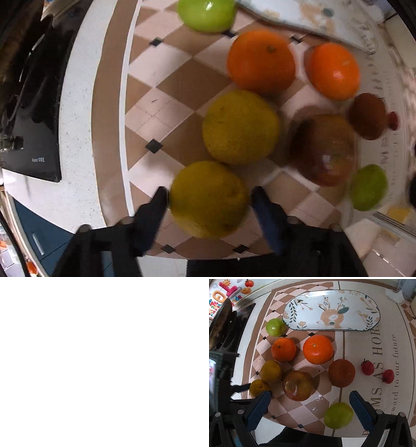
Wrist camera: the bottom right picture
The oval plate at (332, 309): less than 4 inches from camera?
No.
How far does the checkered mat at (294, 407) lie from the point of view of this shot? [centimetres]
19 centimetres.
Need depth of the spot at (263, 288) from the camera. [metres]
0.33 metres.
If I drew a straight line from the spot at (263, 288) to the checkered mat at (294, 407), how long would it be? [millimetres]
540 millimetres.
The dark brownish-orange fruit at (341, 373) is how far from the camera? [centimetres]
15 centimetres.
